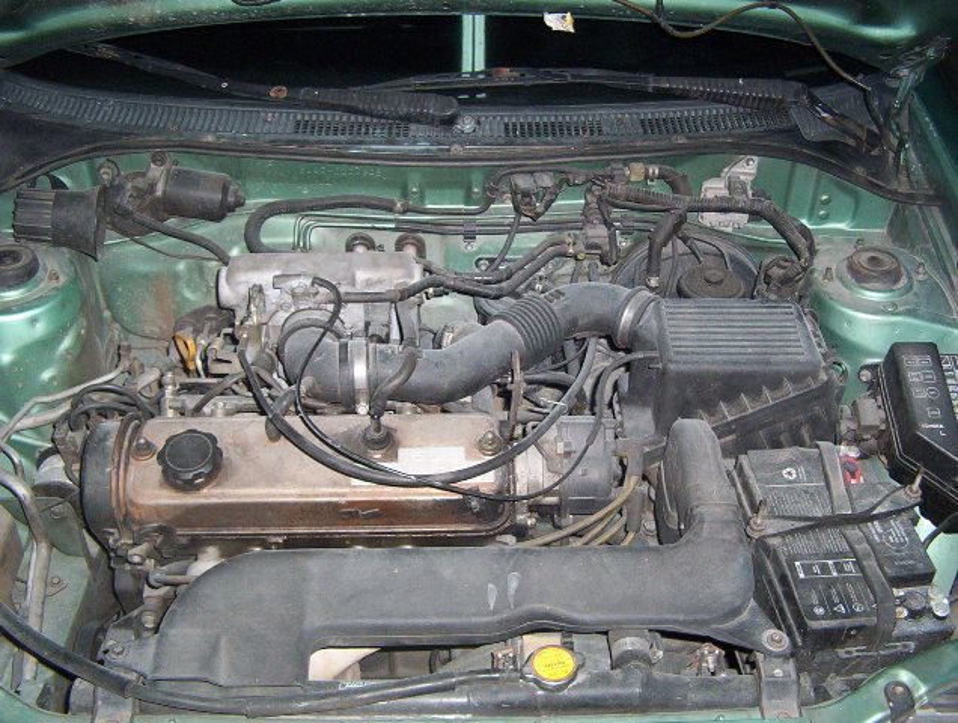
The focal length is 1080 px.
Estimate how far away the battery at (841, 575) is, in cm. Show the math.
Opposite edges: (793, 447), (869, 673)
Real span ≈ 23.7 cm
Span in the image = sqrt((869 - 793)^2 + (673 - 447)^2) = 238 px
Distance = focal length * real span / span in the image = 1080 * 23.7 / 238 = 107.5 cm
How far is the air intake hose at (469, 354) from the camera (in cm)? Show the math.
Opposite edges: (288, 377), (654, 315)
Real span ≈ 40.7 cm
Span in the image = sqrt((654 - 288)^2 + (377 - 315)^2) = 371 px
Distance = focal length * real span / span in the image = 1080 * 40.7 / 371 = 118.5 cm
